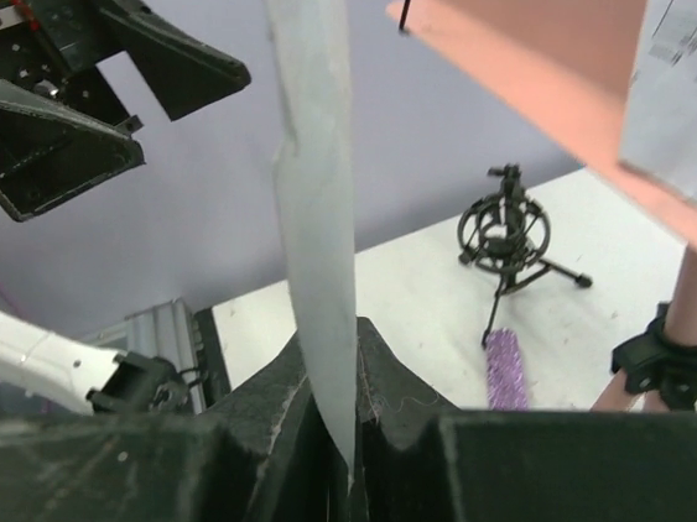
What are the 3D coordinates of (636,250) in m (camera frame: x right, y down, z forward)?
(0.406, -0.015, 0.754)

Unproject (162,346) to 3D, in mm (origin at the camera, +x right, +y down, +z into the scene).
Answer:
(-268, 124, 773)

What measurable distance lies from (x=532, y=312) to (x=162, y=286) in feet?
1.767

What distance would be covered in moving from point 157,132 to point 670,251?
28.01 inches

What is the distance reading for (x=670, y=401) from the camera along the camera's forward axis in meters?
0.264

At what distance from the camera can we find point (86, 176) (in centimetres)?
25.2

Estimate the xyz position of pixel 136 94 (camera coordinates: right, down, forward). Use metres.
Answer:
(-0.260, -0.204, 0.656)

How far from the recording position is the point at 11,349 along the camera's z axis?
525mm

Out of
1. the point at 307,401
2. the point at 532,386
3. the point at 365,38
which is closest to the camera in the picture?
the point at 307,401

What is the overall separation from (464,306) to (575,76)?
54.2 centimetres

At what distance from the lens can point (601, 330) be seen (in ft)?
2.151

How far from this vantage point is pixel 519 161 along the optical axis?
928 mm

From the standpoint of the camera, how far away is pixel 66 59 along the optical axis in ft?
0.983

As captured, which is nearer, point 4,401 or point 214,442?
point 214,442

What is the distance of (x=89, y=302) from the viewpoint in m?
0.795

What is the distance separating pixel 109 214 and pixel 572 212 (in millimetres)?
690

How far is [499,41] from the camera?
0.256 m

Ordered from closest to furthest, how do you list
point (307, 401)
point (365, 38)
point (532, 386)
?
1. point (307, 401)
2. point (532, 386)
3. point (365, 38)

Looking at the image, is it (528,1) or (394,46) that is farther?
(394,46)

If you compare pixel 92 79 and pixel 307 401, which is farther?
pixel 92 79

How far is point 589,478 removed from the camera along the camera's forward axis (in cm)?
3.1

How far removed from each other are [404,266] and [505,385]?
0.931 ft

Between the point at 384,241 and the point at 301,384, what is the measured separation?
0.830m
